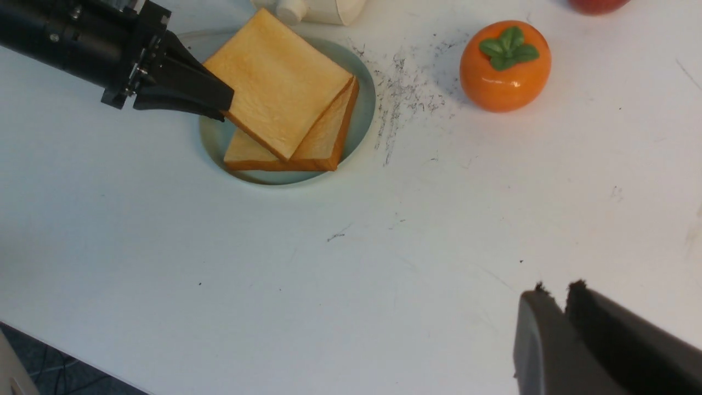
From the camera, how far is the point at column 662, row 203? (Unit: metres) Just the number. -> 0.427
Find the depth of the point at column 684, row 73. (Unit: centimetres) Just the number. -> 48.2
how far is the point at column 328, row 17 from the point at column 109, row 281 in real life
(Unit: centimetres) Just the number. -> 35.2
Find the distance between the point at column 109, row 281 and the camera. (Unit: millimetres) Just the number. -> 474
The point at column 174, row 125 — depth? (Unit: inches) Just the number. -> 21.6
